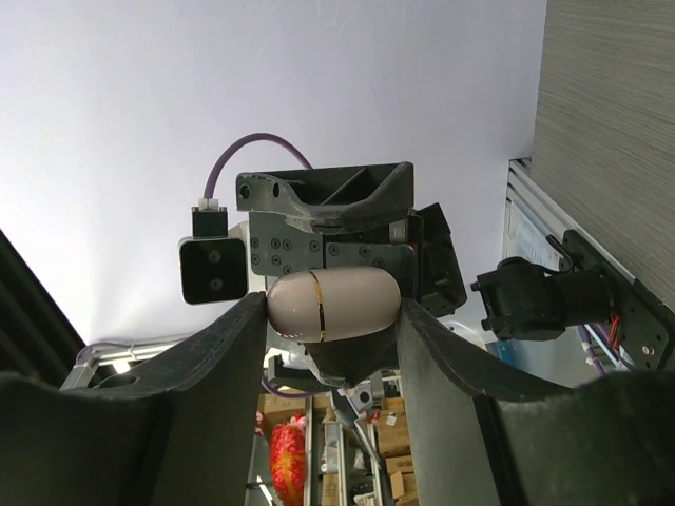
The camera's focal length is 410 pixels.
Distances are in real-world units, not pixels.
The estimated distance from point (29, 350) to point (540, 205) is 2403 mm.
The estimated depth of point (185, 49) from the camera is 584 mm.
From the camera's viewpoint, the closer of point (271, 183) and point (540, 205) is point (271, 183).
